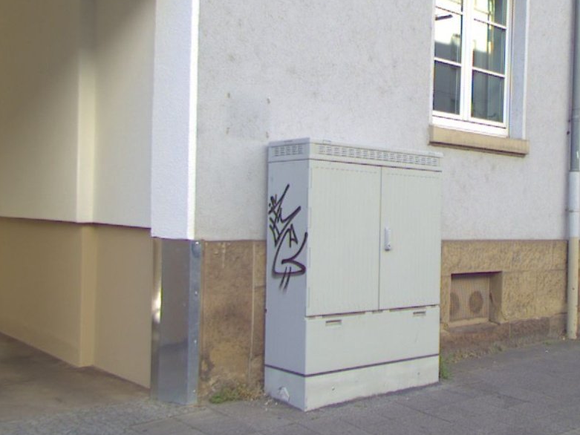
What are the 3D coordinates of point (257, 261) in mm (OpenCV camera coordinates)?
(-228, 314, 5507)

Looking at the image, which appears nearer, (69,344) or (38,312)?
(69,344)

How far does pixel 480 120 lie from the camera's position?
7353 mm

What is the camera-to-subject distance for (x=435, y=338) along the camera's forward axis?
21.9ft

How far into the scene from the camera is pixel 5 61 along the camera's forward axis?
794 centimetres

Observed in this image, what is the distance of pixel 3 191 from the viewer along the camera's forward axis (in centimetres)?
800

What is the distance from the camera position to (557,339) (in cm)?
768

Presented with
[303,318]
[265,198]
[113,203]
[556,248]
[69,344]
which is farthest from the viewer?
[556,248]

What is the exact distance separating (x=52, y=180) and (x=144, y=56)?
1783 millimetres

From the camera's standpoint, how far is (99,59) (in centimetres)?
642

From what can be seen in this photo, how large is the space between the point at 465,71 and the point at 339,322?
10.5 feet

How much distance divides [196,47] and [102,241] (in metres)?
2.08

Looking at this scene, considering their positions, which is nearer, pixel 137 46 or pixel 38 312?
pixel 137 46

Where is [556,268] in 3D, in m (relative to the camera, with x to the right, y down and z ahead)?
(2.94, 0.54, 7.86)

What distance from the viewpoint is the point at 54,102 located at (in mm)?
6862

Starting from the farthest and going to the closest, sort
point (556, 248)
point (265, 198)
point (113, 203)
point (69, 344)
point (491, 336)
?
point (556, 248) > point (491, 336) > point (69, 344) > point (113, 203) > point (265, 198)

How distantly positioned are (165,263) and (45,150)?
7.69ft

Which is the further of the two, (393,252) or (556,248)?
(556,248)

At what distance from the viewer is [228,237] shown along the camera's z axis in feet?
17.6

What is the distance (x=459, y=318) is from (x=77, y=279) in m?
3.56

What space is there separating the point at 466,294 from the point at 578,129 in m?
2.35

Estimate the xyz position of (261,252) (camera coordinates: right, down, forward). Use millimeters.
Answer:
(-195, 247, 5504)

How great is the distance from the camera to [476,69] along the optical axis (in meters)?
7.95
